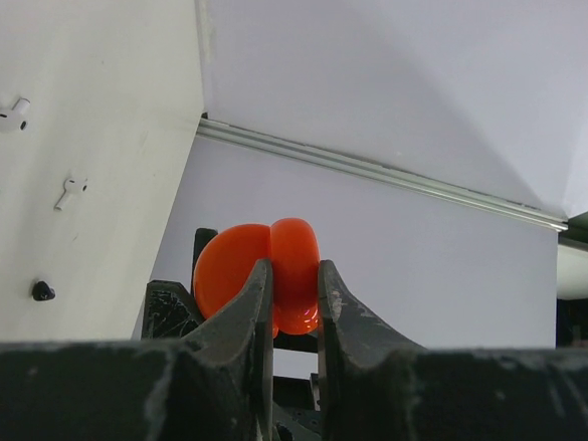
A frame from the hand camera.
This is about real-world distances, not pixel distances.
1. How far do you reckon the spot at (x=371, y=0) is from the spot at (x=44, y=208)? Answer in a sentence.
The estimated distance from the spot at (x=44, y=208) to the spot at (x=371, y=0) is 46.2 cm.
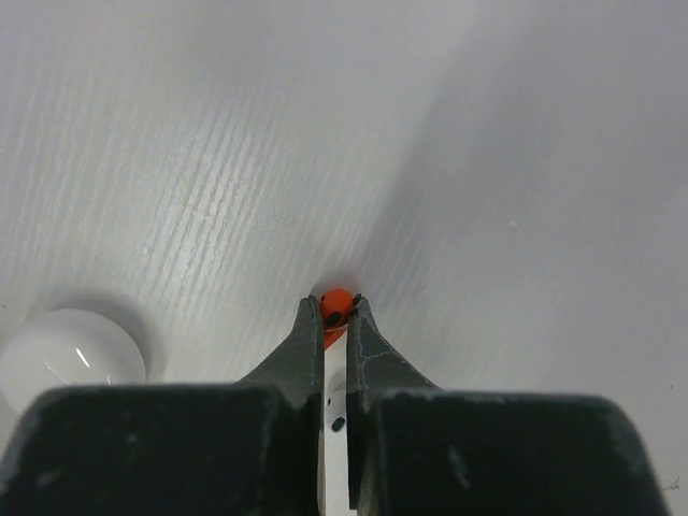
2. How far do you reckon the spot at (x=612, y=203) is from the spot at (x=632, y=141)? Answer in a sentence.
The estimated distance from the spot at (x=632, y=141) to the spot at (x=612, y=203) is 2.1 cm.
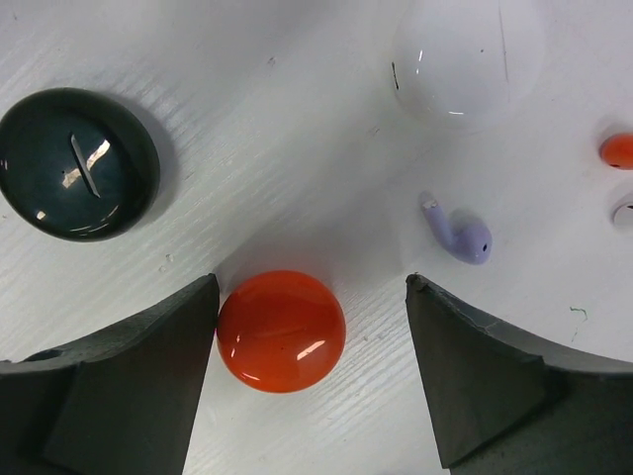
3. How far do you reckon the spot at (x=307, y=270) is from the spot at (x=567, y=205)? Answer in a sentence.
The estimated distance from the spot at (x=567, y=205) to the spot at (x=307, y=270) is 10.9 cm.
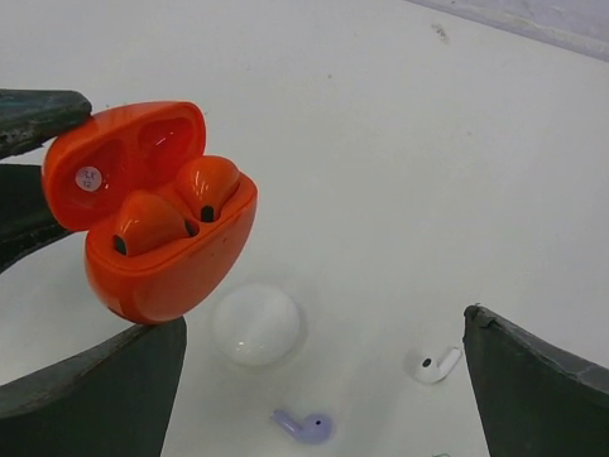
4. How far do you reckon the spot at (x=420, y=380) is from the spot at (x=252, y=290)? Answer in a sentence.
The estimated distance from the spot at (x=252, y=290) to the spot at (x=420, y=380) is 11.1 cm.
